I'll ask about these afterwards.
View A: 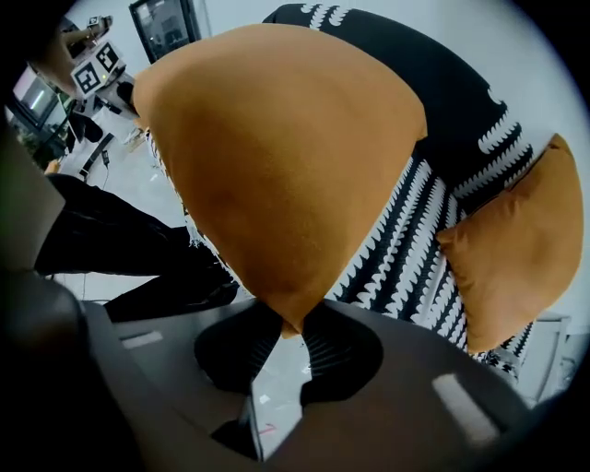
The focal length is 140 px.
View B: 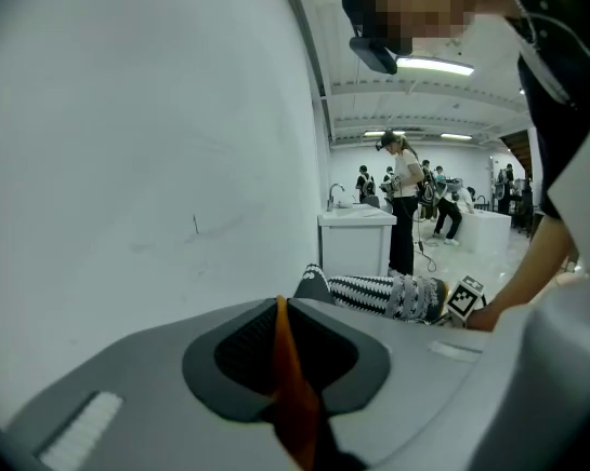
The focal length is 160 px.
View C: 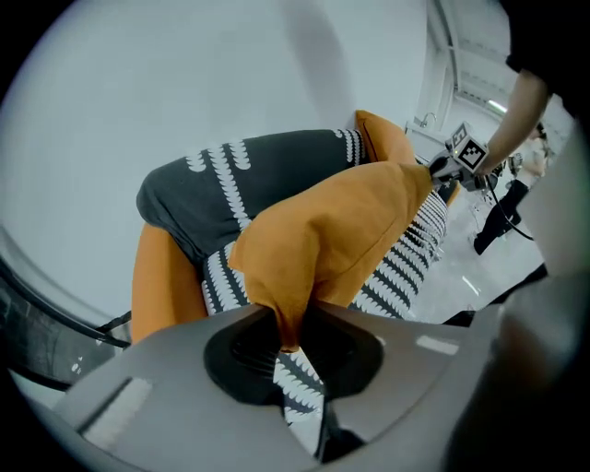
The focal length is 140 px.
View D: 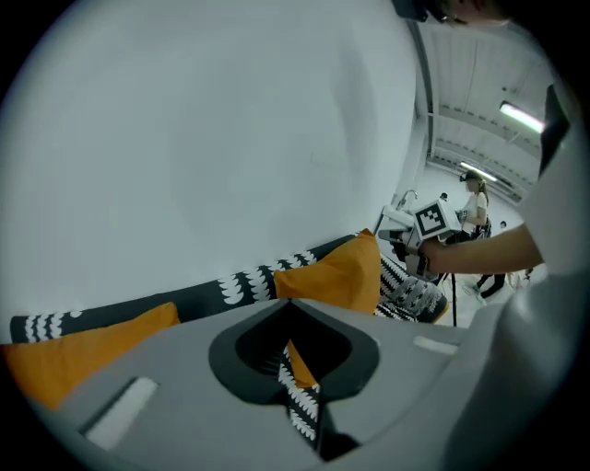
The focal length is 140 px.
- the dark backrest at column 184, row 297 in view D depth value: 9.0 inches
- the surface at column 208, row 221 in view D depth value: 9.9 inches
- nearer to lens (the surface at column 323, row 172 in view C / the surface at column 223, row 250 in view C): The surface at column 223, row 250 in view C
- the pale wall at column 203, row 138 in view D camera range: 7.1 inches
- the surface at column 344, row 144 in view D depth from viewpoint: 15.4 inches
